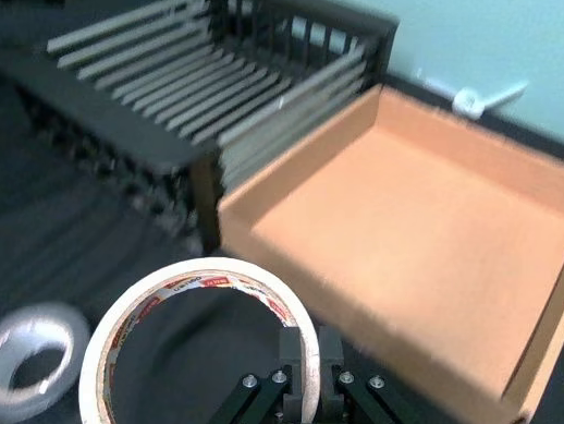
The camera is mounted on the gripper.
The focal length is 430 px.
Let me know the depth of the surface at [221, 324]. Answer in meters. Its depth is about 0.259 m.
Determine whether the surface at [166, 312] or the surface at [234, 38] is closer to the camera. The surface at [166, 312], it seems.
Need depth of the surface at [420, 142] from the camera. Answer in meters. The surface at [420, 142] sits about 0.378 m away.
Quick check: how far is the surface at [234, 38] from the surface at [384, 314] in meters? Estimated: 0.362 m.
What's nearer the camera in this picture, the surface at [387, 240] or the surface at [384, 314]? I'd say the surface at [384, 314].
